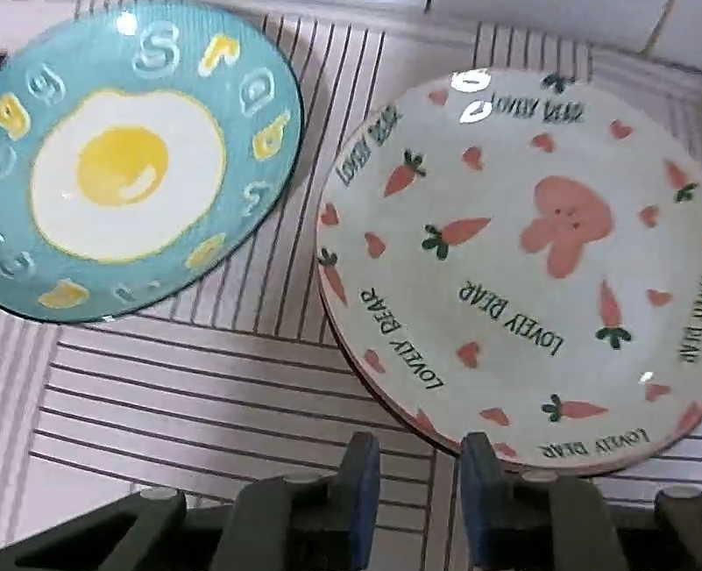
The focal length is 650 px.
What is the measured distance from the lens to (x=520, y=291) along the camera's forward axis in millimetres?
290

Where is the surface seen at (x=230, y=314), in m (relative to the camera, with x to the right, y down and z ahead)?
(-0.056, 0.013, 0.300)

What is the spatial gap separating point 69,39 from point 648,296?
1.142ft

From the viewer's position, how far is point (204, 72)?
350 mm

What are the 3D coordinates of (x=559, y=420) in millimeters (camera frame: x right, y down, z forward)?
(85, 56, 256)

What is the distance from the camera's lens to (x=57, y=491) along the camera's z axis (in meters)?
0.263

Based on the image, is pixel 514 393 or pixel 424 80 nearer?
pixel 514 393

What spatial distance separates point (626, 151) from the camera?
0.310 meters

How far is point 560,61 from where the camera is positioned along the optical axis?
36.8 cm

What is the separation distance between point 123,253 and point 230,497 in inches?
5.06

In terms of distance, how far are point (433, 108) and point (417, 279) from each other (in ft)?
0.285

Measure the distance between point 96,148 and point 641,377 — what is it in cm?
29.8

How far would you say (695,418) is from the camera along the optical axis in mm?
235

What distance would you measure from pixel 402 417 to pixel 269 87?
18.6cm

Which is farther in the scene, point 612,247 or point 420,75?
point 420,75

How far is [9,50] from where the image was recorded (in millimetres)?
372

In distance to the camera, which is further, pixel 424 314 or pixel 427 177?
pixel 427 177

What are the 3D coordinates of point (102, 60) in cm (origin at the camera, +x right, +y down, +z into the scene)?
(-14.9, -13.2, 35.1)

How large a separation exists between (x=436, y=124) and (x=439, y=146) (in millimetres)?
11

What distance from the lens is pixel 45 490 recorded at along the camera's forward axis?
262 millimetres

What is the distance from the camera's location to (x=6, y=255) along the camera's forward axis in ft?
0.982

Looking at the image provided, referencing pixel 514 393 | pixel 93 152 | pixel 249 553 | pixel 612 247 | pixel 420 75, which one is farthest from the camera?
pixel 420 75

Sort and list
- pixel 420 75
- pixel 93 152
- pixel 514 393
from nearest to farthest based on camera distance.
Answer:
1. pixel 514 393
2. pixel 93 152
3. pixel 420 75
